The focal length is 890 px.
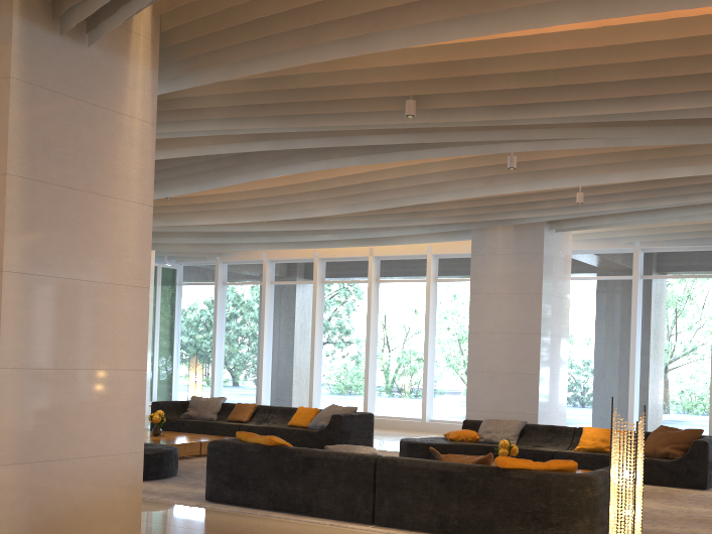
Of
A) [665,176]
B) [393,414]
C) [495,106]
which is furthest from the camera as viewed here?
[393,414]

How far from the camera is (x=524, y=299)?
13.8 metres

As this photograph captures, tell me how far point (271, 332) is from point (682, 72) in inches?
553

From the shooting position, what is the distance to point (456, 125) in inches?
319

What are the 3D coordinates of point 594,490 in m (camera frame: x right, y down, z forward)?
(1.73, 1.62, 6.27)

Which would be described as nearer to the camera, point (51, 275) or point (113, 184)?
point (51, 275)

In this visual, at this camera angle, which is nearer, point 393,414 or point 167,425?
point 167,425

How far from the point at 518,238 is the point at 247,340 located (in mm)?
8288

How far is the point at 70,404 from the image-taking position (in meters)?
6.34

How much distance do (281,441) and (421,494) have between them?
1549mm

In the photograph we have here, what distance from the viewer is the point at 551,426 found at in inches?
459

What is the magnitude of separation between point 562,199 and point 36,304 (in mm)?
7927

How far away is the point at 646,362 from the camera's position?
15218mm

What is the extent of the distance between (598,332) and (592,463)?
5576 millimetres

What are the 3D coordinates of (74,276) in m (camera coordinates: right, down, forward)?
(-1.95, 0.08, 6.42)

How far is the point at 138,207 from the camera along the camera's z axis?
693cm

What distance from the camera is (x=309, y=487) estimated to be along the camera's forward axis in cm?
761

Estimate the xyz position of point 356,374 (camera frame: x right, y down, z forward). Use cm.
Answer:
(0, 223, 1854)

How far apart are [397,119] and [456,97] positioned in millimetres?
607

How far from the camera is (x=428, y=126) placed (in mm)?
8182

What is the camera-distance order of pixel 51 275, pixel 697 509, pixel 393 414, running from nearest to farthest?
pixel 51 275, pixel 697 509, pixel 393 414

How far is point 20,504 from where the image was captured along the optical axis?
5.97 meters
